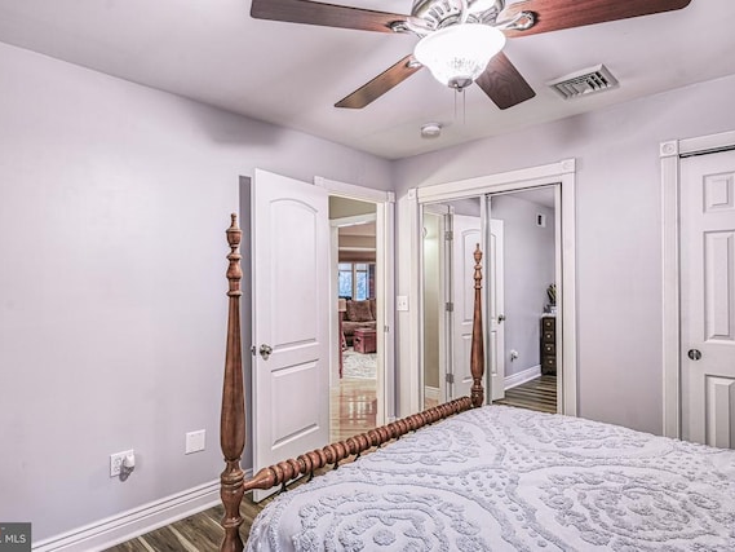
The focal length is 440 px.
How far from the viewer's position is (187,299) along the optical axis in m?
2.52

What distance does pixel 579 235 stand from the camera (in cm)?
292

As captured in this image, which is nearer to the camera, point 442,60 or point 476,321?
point 442,60

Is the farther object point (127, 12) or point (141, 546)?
point (141, 546)

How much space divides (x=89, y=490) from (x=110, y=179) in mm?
1547

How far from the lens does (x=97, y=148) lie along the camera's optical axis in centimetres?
218

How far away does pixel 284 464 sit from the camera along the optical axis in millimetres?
1520

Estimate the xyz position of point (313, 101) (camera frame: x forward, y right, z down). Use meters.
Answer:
(2.62, -0.32, -1.04)

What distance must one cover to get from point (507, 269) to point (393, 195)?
3.90 ft

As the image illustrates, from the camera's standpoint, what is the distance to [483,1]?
1.33 metres

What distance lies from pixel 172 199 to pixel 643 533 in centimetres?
248

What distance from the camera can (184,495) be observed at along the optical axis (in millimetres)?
2476

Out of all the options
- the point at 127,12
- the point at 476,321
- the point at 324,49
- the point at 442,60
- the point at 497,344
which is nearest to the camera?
the point at 442,60

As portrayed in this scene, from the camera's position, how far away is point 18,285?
1935mm

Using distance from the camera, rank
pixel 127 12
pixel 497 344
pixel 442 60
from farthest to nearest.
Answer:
pixel 497 344 > pixel 127 12 > pixel 442 60

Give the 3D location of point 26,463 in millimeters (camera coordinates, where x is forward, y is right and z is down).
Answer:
(1943, -1532, 841)

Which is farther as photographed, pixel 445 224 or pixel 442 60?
pixel 445 224

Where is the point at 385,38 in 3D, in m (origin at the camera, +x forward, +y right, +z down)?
(1.92, 0.08, -1.03)

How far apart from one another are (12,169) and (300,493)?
1871mm

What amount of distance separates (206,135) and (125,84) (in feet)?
1.57

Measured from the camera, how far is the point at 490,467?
1537 mm

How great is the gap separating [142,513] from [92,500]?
28cm

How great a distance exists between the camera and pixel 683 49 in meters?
2.12
